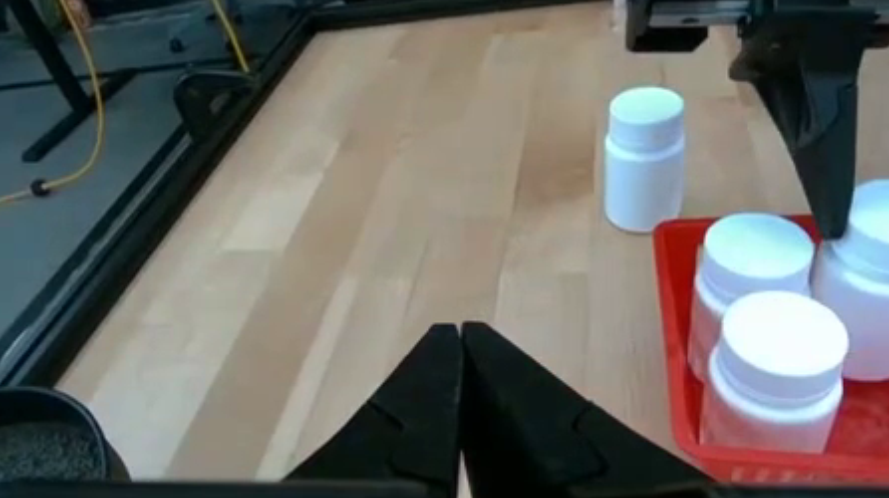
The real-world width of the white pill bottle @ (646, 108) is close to 4 cm.
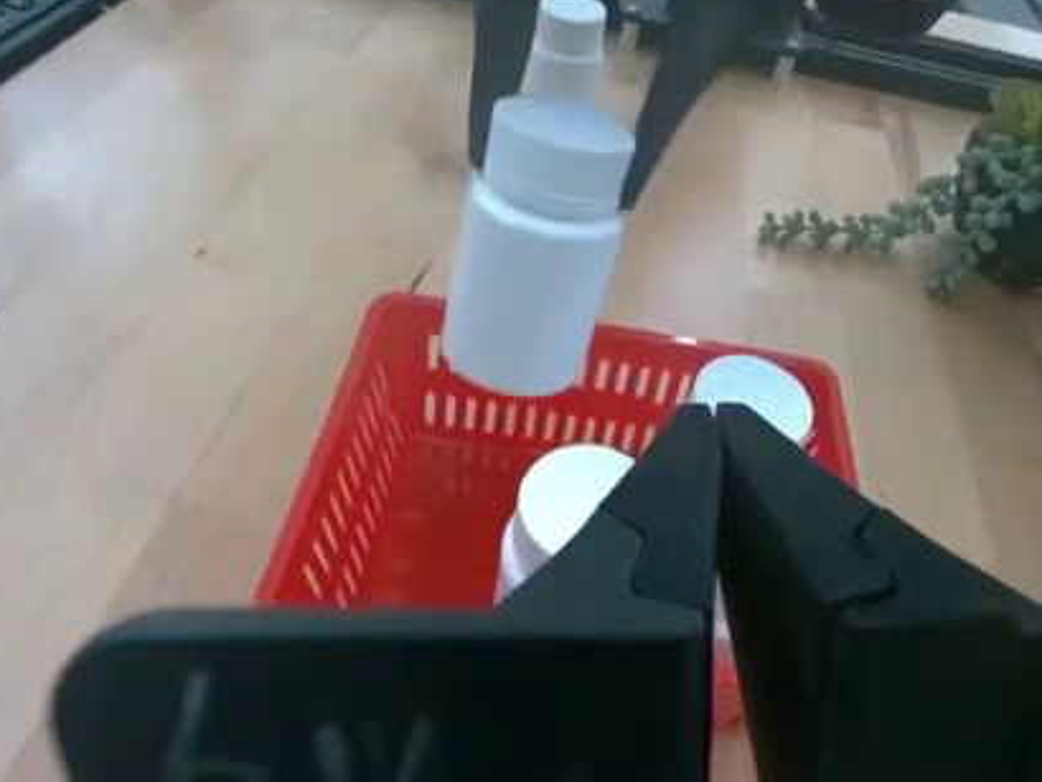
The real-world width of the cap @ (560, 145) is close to 3 cm.
